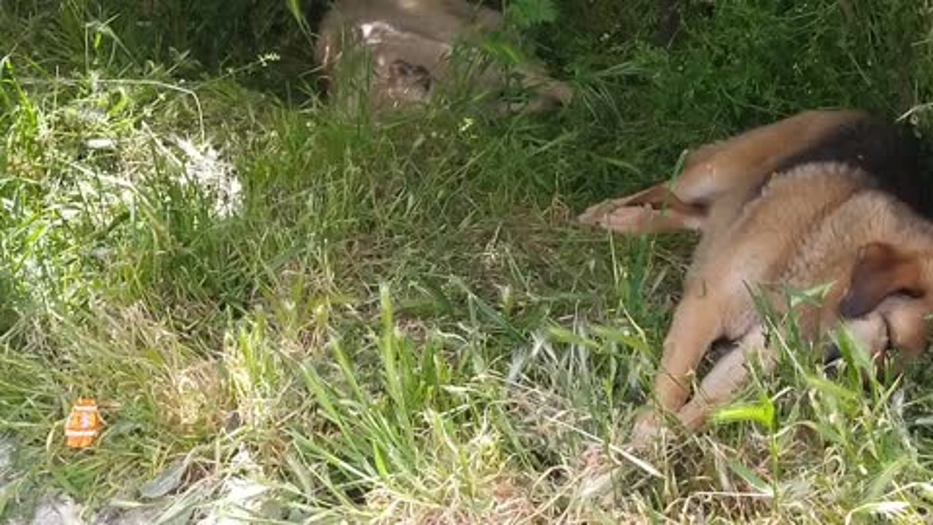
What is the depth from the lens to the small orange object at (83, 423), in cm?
403.5
